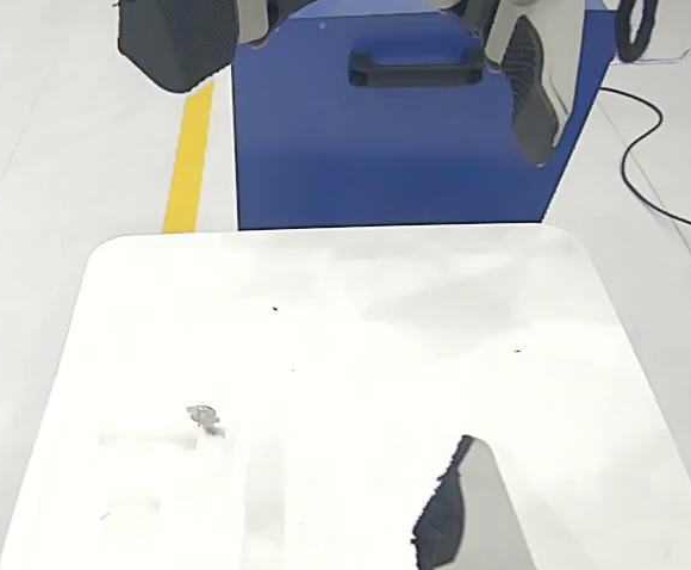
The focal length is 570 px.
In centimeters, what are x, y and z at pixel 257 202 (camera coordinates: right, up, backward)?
(-12.0, 11.6, -83.5)

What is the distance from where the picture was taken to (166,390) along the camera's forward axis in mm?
572

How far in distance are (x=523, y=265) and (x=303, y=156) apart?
294mm

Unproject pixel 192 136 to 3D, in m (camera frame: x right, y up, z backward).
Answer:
(-0.519, 0.520, -2.049)

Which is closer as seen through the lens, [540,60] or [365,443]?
[540,60]

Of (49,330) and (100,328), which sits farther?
(49,330)

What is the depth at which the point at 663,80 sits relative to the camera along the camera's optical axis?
97.59 inches

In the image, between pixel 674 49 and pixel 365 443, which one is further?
pixel 674 49

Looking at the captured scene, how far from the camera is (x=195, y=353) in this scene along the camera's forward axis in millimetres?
614

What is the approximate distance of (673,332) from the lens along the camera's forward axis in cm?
156.7

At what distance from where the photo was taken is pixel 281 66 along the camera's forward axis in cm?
72.0

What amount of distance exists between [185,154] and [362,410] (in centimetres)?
160.2

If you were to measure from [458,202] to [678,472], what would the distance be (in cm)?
41.8

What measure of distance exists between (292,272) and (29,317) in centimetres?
101.4

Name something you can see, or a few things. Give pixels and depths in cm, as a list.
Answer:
- blue cabinet (384, 153): 80.0 cm
- lock (205, 419): 51.1 cm

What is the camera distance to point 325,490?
51.1 centimetres

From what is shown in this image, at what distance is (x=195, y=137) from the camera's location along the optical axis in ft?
6.727

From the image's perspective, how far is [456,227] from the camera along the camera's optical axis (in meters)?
0.797
